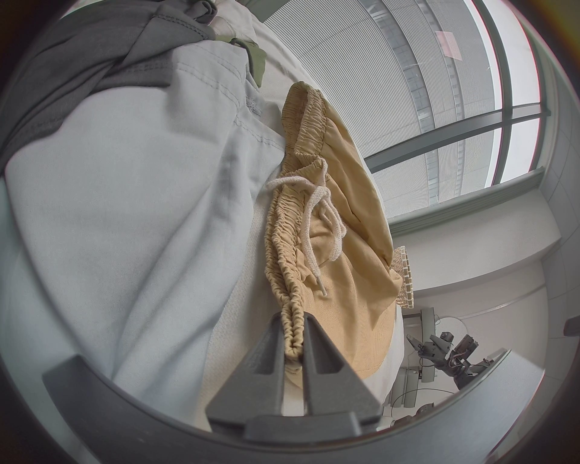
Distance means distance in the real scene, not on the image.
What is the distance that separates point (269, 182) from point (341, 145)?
0.096 meters

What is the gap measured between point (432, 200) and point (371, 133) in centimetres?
110.4

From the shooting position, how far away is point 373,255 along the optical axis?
0.727 ft

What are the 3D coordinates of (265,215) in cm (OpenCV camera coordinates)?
(-1.9, -1.3, 12.1)

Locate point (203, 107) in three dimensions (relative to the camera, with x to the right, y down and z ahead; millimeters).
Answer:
(-45, -66, 62)

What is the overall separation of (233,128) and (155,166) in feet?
0.230

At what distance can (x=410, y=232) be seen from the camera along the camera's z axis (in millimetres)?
1739

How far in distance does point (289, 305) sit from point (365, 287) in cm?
20.4

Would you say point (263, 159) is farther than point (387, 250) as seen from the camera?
No

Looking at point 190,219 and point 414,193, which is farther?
point 414,193

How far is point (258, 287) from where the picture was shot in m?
0.100

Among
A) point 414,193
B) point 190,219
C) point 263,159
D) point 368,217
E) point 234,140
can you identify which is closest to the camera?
point 190,219

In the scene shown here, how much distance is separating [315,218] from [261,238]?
49 millimetres

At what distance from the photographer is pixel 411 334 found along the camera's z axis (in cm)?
163.1

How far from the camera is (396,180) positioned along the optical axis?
4.214ft

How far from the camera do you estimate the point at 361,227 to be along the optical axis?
20.3cm

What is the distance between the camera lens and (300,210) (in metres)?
0.121

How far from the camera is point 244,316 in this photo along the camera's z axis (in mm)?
85

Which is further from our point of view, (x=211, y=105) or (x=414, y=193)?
(x=414, y=193)

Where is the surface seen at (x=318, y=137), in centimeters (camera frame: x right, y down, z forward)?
(3.0, -9.9, 14.7)

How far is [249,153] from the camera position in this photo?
0.106 m

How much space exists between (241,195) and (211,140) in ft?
0.115

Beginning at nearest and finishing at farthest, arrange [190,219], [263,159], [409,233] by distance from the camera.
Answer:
[190,219] < [263,159] < [409,233]
